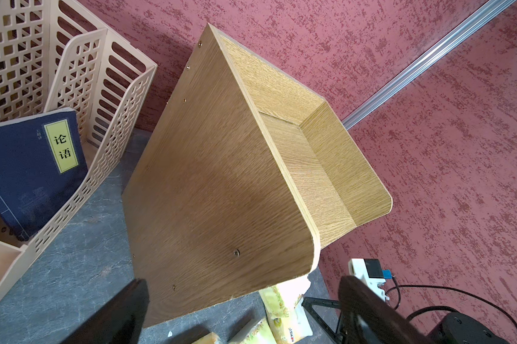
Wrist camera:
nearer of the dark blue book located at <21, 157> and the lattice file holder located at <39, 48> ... The dark blue book
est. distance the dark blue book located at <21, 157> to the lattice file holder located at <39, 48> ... 7.0 in
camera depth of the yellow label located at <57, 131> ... 12.3 in
